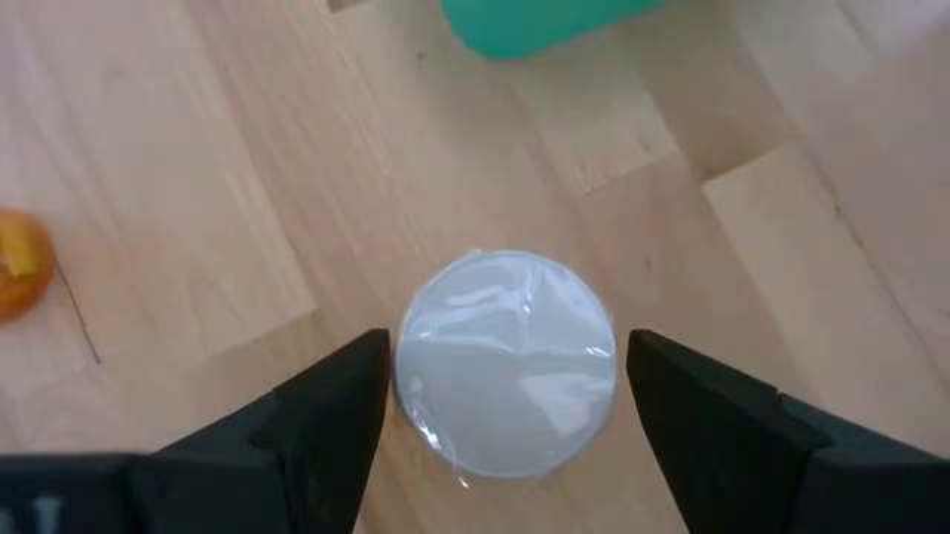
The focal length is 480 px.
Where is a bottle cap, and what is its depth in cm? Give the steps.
Location: (505, 364)
Edge pixels: (505, 251), (505, 476)
Apparent span = 476 - 251 = 225 px
True span: about 4.6 cm
Depth = focal length * true span / apparent span = 480 * 4.6 / 225 = 9.8 cm
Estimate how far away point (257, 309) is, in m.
0.152
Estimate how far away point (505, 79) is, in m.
0.173
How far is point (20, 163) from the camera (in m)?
0.153
